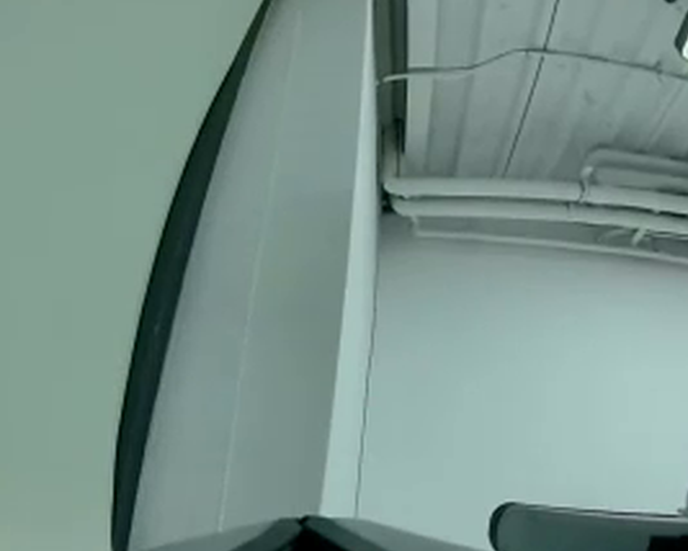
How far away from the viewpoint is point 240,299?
0.49 m

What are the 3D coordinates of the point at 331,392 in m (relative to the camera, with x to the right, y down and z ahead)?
(-0.013, 0.130, 0.418)

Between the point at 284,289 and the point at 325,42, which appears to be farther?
the point at 325,42

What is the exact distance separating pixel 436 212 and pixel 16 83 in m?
1.77

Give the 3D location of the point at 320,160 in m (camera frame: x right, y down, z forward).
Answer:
(-0.032, -0.170, 0.575)

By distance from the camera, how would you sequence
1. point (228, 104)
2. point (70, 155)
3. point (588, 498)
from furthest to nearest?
point (588, 498)
point (228, 104)
point (70, 155)

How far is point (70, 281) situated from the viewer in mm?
325

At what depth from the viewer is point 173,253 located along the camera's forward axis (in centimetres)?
49.0

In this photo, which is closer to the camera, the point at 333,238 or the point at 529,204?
the point at 333,238

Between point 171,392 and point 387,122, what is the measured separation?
1745 millimetres

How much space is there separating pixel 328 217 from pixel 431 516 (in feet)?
5.25

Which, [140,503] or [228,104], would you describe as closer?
[140,503]

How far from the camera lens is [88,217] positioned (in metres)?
0.35

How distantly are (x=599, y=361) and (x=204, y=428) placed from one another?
6.673 feet

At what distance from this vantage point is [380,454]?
1684mm

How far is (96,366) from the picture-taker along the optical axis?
35.8 centimetres

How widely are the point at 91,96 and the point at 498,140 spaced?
198.2 cm

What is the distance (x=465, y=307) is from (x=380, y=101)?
106.8 cm

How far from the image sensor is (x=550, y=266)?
6.676 feet

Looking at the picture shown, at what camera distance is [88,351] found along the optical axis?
0.35 meters

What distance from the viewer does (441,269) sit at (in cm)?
206.2

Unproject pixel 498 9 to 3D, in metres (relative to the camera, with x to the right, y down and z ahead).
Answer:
(0.609, -1.033, 1.370)

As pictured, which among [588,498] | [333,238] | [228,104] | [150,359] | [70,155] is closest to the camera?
[70,155]
